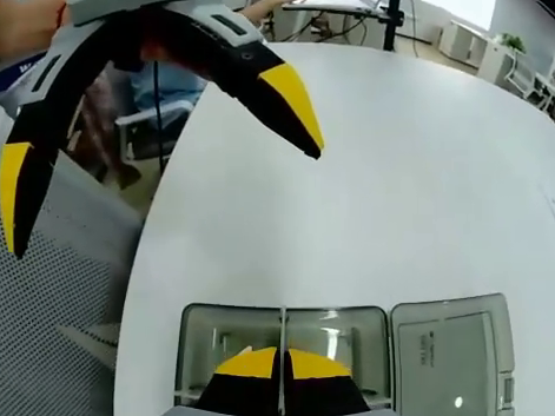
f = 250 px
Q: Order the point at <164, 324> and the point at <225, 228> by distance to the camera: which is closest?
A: The point at <164, 324> is in front.
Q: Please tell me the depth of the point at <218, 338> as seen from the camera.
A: 0.153 m or so.
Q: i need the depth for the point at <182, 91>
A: The point at <182, 91> sits about 0.791 m away.
